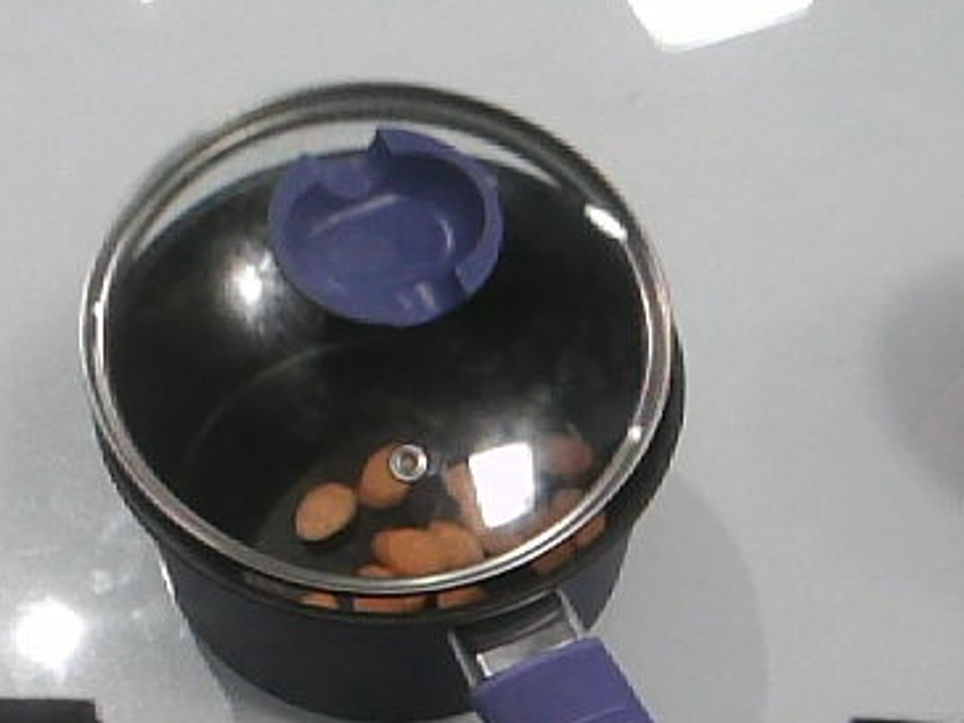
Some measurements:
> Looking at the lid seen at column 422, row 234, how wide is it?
17.1cm
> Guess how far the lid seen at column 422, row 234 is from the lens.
33.9cm
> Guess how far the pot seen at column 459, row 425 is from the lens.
36.3cm
